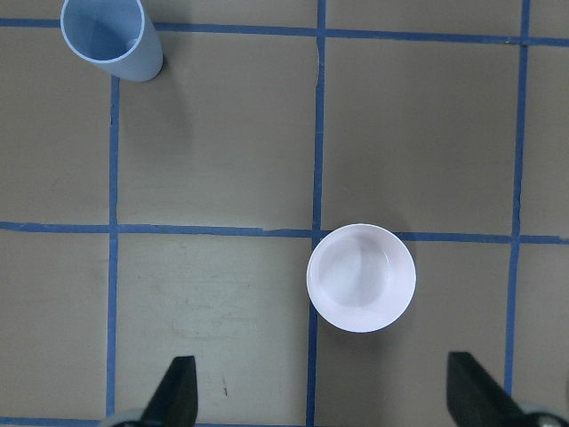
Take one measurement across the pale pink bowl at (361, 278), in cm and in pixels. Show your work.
Actual size ≈ 12.2 cm
Edges: (322, 317), (399, 239)
Size in pixels = sqrt((399 - 322)^2 + (317 - 239)^2) = 110 px
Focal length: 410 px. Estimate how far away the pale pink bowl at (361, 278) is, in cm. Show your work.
Depth = focal length * actual size / size in pixels = 410 * 12.2 / 110 = 45.5 cm
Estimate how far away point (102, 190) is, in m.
0.489
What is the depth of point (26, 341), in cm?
49.7
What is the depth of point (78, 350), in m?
0.498
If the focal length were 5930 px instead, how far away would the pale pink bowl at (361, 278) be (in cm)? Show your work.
Depth = focal length * actual size / size in pixels = 5930 * 12.2 / 110 = 657.7 cm
